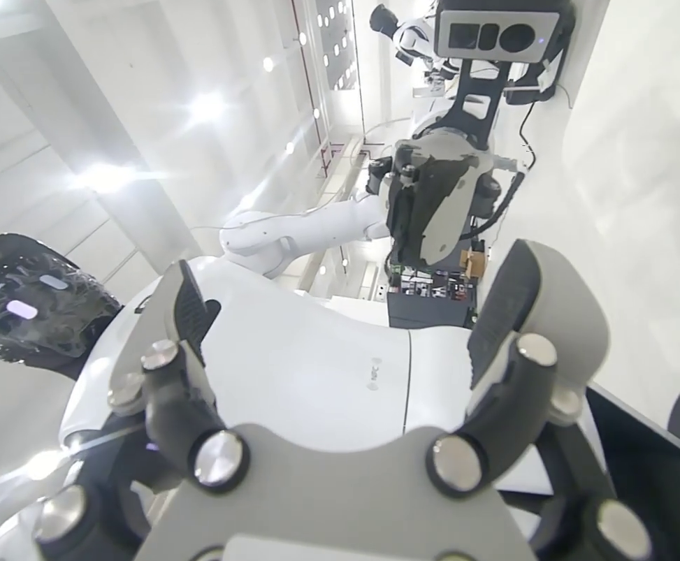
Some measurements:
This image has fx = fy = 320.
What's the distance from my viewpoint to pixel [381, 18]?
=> 2.41 metres
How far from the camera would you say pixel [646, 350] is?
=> 1.36 metres
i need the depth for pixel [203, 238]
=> 4.82 metres
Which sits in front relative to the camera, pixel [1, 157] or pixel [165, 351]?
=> Pixel [165, 351]
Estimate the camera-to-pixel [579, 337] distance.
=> 0.08 metres
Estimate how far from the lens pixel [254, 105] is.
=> 5.17 metres
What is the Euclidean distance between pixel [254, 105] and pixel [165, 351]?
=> 6.18 metres
